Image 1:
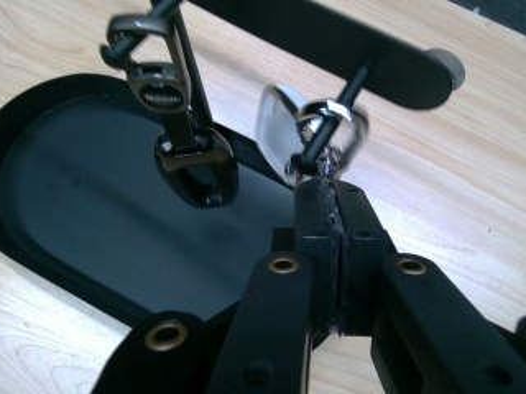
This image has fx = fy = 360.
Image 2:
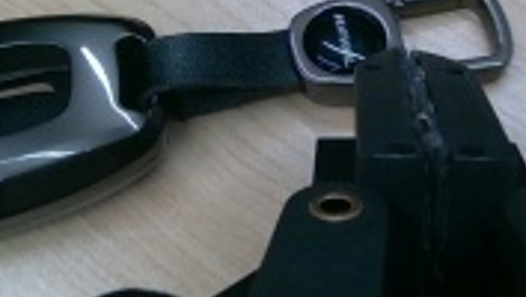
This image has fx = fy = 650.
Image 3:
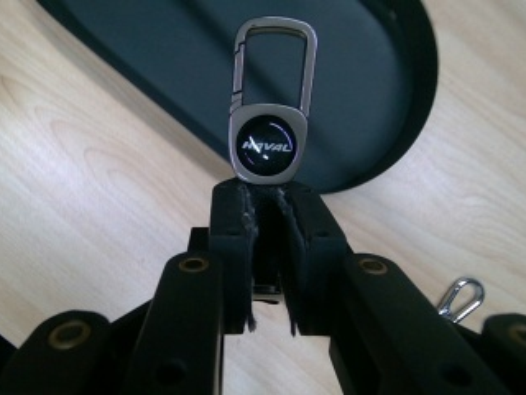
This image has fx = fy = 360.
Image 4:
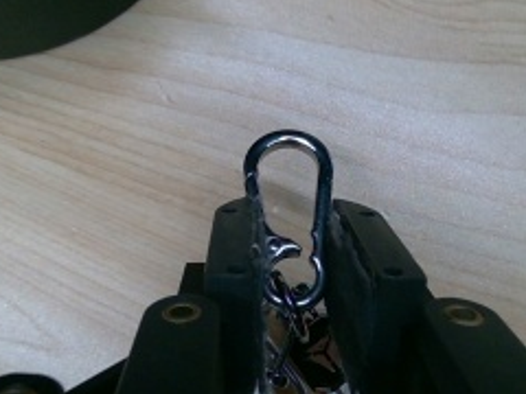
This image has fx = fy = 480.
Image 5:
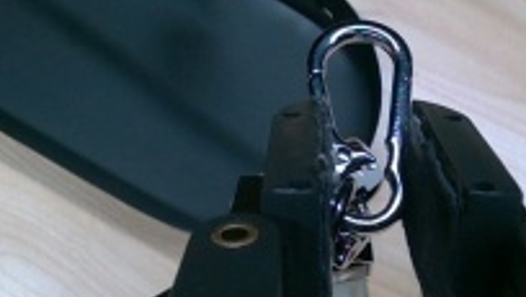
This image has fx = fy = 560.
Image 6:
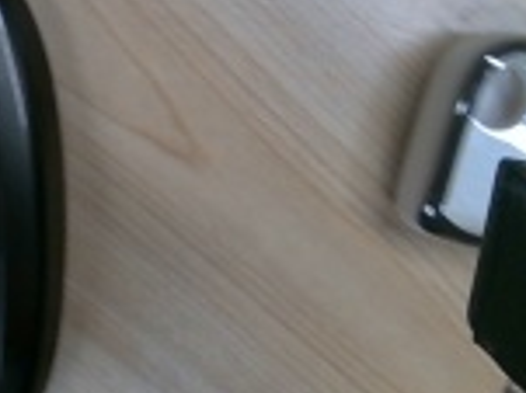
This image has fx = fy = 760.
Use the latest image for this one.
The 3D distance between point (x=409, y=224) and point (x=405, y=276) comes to two centimetres.
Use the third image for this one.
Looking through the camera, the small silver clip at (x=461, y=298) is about twenty-seven centimetres away.
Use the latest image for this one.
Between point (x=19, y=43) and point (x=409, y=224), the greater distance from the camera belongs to point (x=409, y=224).
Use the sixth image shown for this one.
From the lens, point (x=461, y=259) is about seventeen centimetres away.
